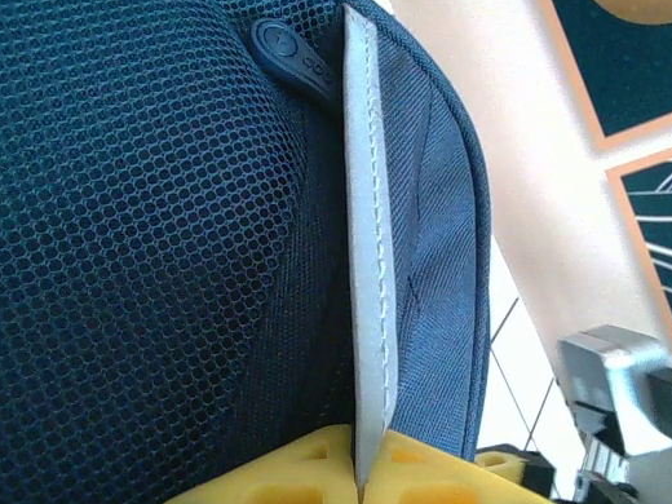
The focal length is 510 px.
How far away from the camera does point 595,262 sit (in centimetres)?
54.9

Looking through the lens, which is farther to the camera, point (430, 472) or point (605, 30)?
point (605, 30)

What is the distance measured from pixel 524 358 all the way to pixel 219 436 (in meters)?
0.46

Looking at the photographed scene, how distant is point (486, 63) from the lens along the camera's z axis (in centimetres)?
52.9

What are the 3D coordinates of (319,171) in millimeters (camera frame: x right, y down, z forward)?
(-3, -17, 111)

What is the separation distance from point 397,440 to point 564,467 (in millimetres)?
515

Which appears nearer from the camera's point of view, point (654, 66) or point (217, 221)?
point (217, 221)

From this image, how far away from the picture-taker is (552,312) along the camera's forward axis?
59.2cm

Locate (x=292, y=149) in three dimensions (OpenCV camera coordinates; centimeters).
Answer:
(-0.9, -2.2, 11.0)

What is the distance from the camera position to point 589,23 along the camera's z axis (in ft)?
1.54

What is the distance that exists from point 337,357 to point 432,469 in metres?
0.03

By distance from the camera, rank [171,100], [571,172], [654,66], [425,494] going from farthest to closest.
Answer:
[571,172] > [654,66] > [171,100] > [425,494]

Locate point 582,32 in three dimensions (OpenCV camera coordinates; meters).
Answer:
(0.231, -0.205, 0.476)

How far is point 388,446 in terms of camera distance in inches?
3.12

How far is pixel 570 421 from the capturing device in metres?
0.54

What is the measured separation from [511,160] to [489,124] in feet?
0.15

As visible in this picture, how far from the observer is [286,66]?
0.11m

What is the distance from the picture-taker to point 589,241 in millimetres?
543

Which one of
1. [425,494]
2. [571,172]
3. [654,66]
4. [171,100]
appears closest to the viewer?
[425,494]

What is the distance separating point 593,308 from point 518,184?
166mm

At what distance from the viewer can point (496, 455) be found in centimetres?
24.4

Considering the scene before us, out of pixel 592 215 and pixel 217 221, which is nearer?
pixel 217 221

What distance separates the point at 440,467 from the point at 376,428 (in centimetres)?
1.1
